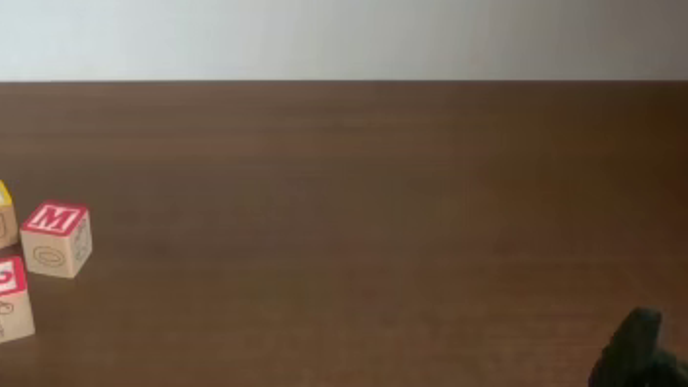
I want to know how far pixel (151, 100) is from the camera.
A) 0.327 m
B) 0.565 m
B)

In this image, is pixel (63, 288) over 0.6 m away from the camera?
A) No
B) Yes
A)

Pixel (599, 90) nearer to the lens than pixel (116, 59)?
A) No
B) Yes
A)

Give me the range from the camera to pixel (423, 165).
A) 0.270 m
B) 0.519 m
B)

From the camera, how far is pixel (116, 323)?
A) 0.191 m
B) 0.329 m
B)

